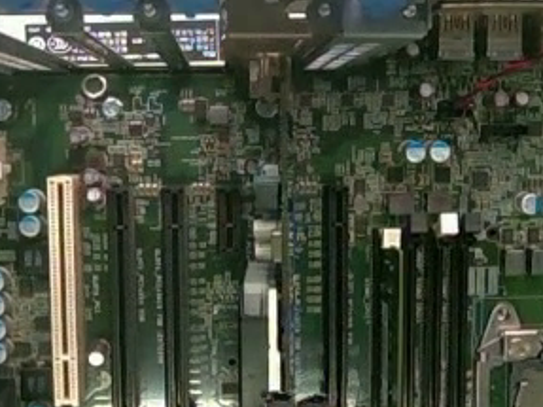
What's the camera's distance to the spot at [209, 284]?
A) 11 inches
B) 7 inches
A
What's the camera's distance to the spot at [379, 17]?
A) 1 inch
B) 7 inches
C) 2 inches
D) 3 inches
B
What's the camera's distance to the spot at [246, 169]?
A) 4 inches
B) 11 inches
C) 7 inches
D) 2 inches
B
